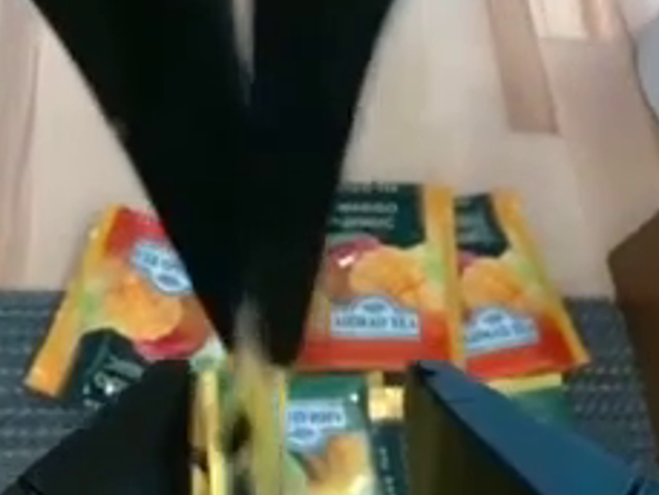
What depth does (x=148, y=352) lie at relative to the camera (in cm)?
32.3

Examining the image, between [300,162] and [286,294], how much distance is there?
0.73 inches

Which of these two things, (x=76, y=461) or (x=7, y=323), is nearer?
(x=76, y=461)

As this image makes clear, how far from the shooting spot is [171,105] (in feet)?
0.324

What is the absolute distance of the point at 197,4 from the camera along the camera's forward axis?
0.095 m

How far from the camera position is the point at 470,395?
9.7cm

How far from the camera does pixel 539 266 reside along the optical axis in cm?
37.7

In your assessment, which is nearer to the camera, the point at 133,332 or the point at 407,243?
the point at 133,332

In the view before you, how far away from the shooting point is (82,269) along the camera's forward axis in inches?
12.90

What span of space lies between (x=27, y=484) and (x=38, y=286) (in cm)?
26.6

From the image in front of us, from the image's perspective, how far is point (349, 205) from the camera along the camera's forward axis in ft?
1.199

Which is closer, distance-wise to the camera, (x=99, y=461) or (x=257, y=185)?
(x=99, y=461)

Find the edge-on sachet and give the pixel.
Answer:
[248,493]

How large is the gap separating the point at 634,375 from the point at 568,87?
0.430ft

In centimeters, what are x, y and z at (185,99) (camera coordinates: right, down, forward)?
(-1.5, -1.6, 9.8)

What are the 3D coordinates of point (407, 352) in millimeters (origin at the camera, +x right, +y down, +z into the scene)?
(27, 38, 343)

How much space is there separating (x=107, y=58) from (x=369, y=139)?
0.295 metres

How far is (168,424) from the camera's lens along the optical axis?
86 mm
